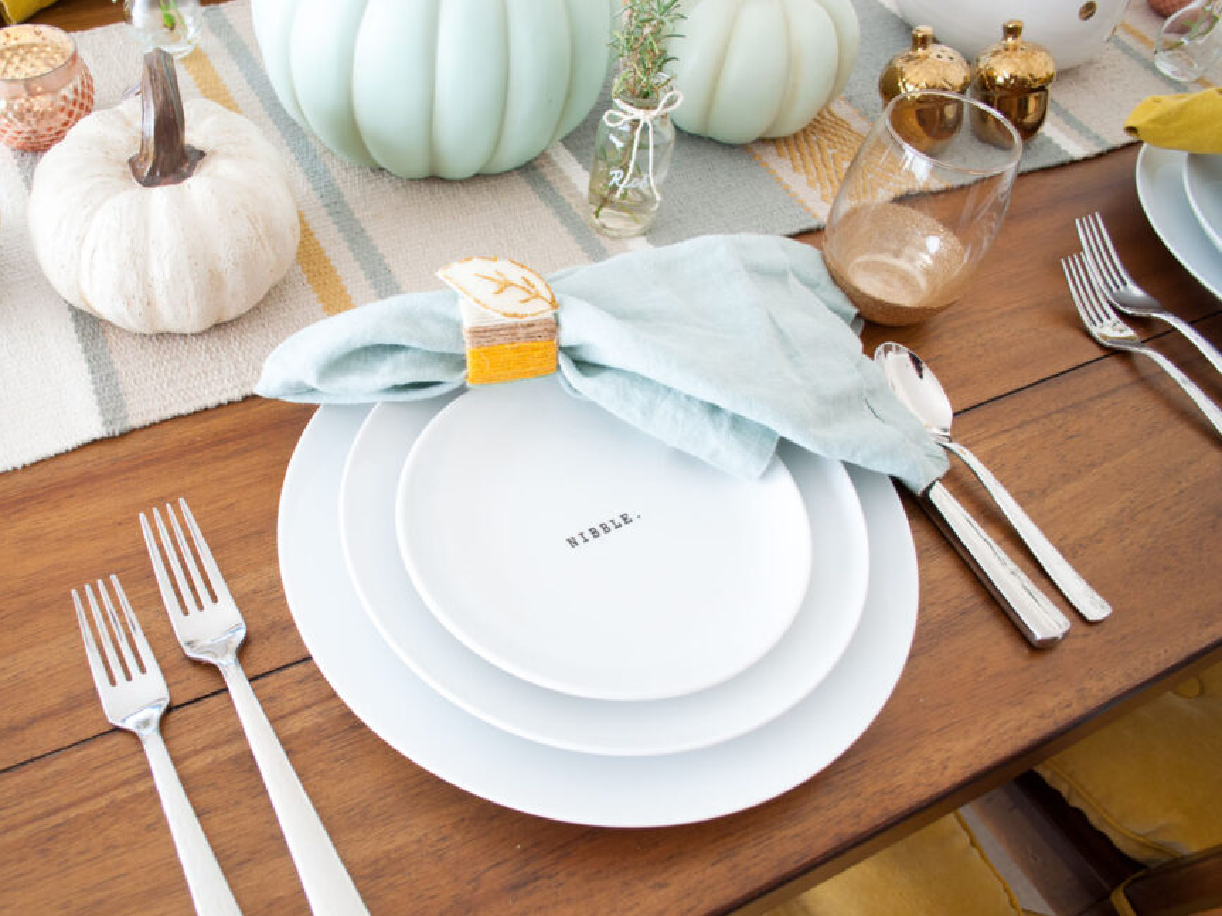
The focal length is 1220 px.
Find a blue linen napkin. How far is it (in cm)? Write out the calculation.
Position in the image: (656, 357)
Endpoints: (278, 346), (881, 374)
Apparent span = sqrt((881 - 278)^2 + (374 - 346)^2) = 604 px
Actual span: about 27.4 cm
Depth = focal length * actual span / apparent span = 1220 * 27.4 / 604 = 55.3 cm
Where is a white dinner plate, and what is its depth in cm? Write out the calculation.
Position in the image: (577, 770)
Endpoints: (299, 626), (868, 726)
Apparent span = sqrt((868 - 299)^2 + (726 - 626)^2) = 578 px
Actual span: about 22.8 cm
Depth = focal length * actual span / apparent span = 1220 * 22.8 / 578 = 48.1 cm
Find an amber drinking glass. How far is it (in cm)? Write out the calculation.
Position in the image: (919, 205)
Endpoints: (864, 316), (972, 99)
Apparent span = sqrt((972 - 864)^2 + (316 - 99)^2) = 242 px
Actual span: about 12.7 cm
Depth = focal length * actual span / apparent span = 1220 * 12.7 / 242 = 64.0 cm
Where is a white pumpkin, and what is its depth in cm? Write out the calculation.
Position in the image: (162, 224)
Endpoints: (29, 218), (299, 224)
Apparent span = sqrt((299 - 29)^2 + (224 - 218)^2) = 270 px
Actual span: about 13.2 cm
Depth = focal length * actual span / apparent span = 1220 * 13.2 / 270 = 59.6 cm
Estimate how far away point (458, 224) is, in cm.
70.9
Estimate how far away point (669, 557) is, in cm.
51.6
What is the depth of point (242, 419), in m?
0.597
